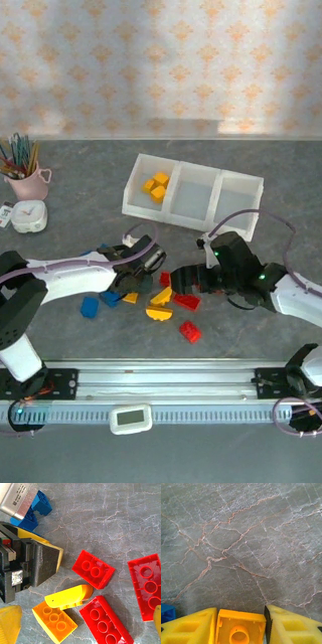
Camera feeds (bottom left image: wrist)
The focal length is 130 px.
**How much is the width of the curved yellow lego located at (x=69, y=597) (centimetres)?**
2.5 centimetres

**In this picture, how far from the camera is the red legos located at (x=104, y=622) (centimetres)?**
Approximately 15.0 centimetres.

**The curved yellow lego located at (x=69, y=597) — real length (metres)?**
Best guess, 0.064 metres.

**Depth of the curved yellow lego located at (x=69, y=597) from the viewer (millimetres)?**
165 millimetres from the camera.

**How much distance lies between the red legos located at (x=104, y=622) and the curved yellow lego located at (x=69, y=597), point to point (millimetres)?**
approx 52 millimetres

